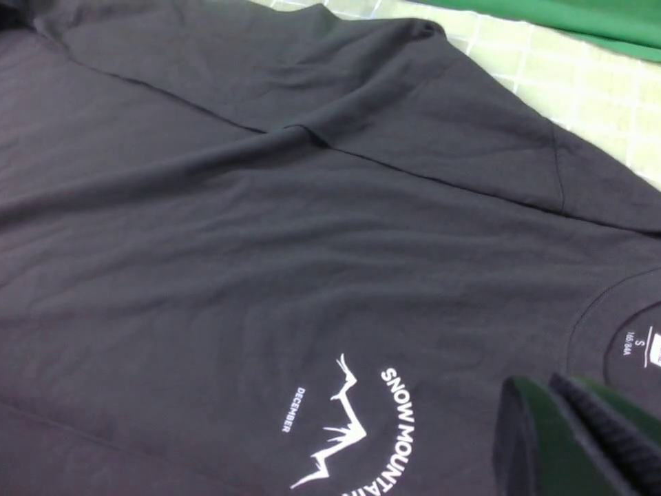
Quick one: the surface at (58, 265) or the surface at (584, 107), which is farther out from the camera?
the surface at (584, 107)
